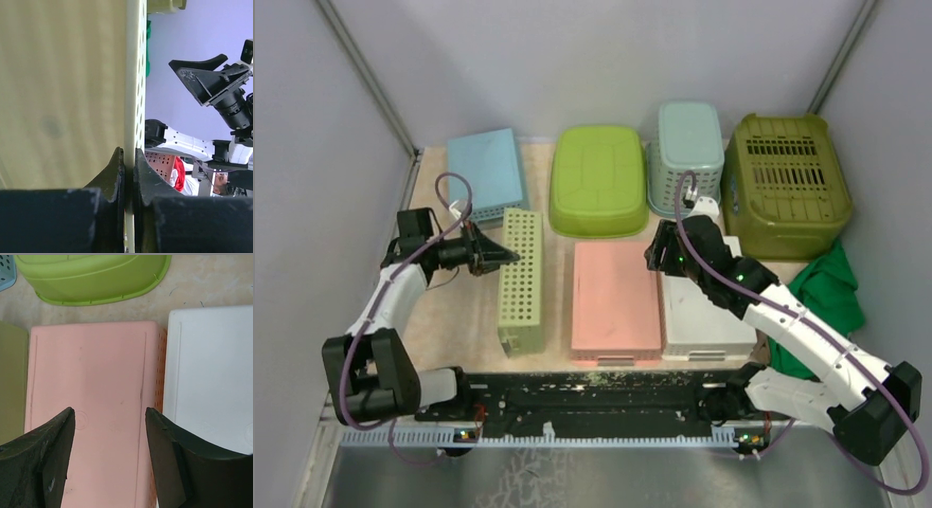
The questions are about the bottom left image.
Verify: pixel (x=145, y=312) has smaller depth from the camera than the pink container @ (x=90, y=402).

nope

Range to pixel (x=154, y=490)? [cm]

about 25.3 centimetres

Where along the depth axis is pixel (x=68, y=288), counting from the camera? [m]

about 0.334 metres

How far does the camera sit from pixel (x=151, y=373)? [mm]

about 248 millimetres

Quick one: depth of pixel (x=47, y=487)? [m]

about 0.084 metres

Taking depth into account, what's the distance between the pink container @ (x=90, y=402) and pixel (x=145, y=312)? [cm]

about 17.4 centimetres

